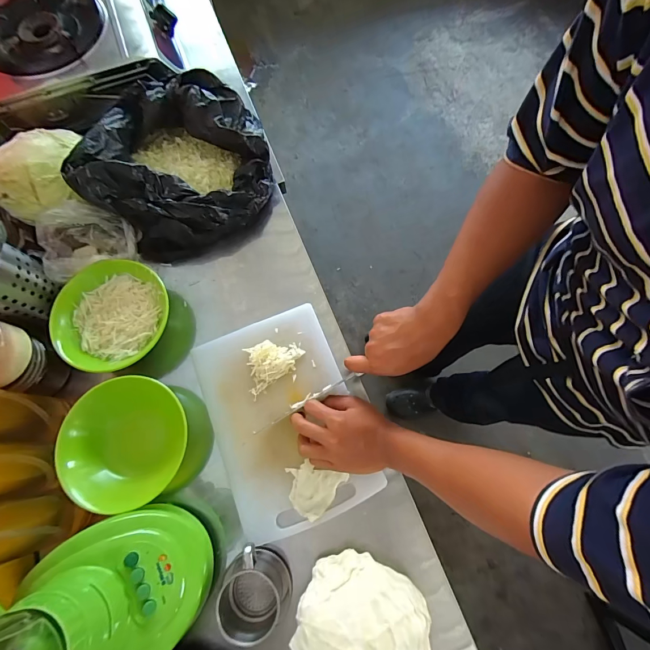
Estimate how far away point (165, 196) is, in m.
0.51
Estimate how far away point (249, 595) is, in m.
0.40
